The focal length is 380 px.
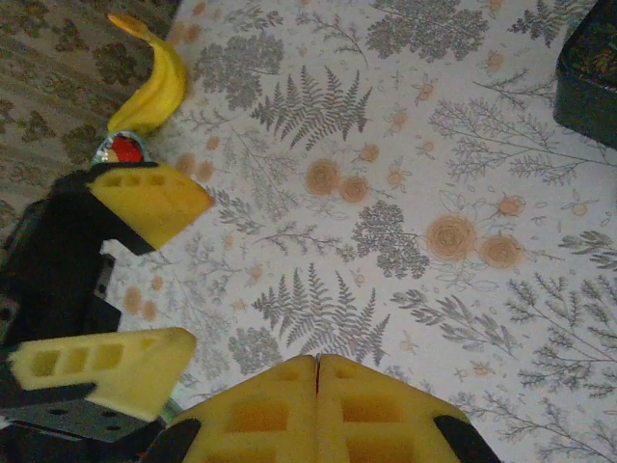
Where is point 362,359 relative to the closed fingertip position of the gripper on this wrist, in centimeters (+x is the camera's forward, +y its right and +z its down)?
(26.2, 4.7, 8.5)

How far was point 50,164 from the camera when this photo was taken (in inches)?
23.04

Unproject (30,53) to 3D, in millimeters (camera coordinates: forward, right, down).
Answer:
(517, -390, -247)

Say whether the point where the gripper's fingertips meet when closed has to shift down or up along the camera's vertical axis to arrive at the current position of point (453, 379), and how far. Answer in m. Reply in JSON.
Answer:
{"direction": "down", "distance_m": 0.089}

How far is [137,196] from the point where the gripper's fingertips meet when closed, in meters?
0.161

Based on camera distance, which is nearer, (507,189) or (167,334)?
(167,334)

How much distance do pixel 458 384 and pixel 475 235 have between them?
0.412ft

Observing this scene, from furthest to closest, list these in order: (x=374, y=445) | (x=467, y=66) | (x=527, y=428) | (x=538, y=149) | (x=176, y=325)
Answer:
1. (x=176, y=325)
2. (x=467, y=66)
3. (x=538, y=149)
4. (x=527, y=428)
5. (x=374, y=445)

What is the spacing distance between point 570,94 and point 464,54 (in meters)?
0.127

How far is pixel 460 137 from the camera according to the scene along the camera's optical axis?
340mm

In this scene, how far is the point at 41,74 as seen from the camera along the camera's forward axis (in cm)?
53.6

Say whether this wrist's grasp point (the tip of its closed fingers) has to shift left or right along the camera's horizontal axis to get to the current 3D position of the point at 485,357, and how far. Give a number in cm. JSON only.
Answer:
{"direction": "right", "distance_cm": 14.1}

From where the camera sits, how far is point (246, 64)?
1.595 ft

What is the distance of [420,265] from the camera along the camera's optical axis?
0.341 metres

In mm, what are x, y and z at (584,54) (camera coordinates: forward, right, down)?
(227, 167, -108)

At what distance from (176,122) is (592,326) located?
52.9 centimetres

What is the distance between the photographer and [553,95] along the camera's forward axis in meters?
0.308

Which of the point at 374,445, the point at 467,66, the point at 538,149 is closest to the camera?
the point at 374,445

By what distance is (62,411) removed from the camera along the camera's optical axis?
0.450ft

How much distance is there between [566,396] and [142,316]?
484 mm

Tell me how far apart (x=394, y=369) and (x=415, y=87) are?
0.269m

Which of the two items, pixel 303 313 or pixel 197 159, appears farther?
pixel 197 159

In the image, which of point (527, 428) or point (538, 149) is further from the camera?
point (538, 149)

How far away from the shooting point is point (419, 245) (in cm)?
34.4

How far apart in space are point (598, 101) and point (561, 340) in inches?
6.73

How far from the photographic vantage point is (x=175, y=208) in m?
0.218

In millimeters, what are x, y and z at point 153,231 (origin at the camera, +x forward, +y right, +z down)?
(231, -97, 0)
